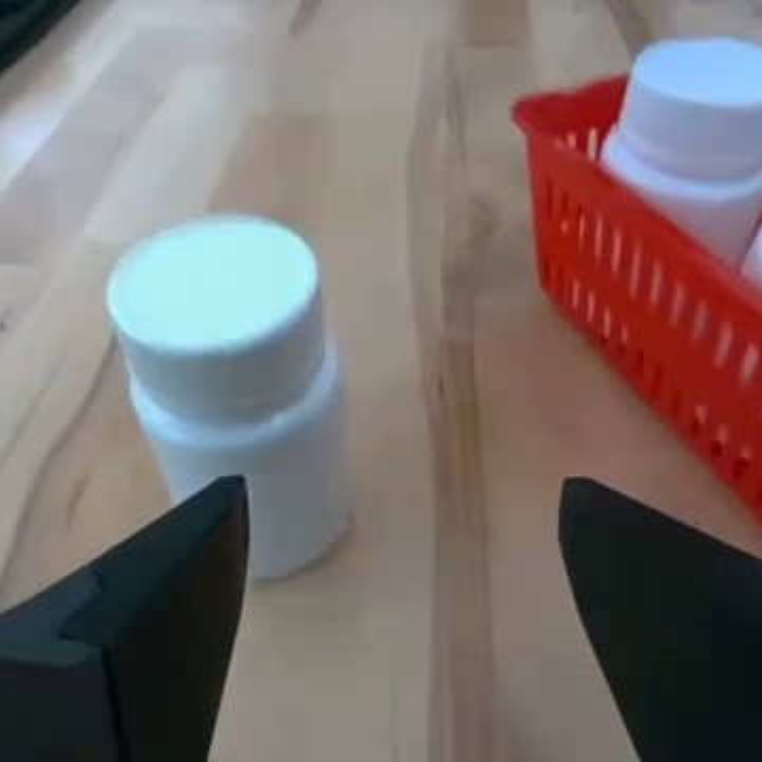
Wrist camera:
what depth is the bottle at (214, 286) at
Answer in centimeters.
11.2
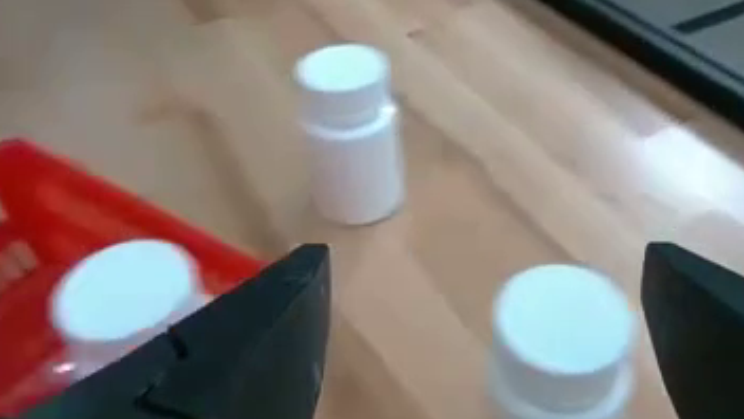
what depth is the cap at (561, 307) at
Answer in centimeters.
17.9
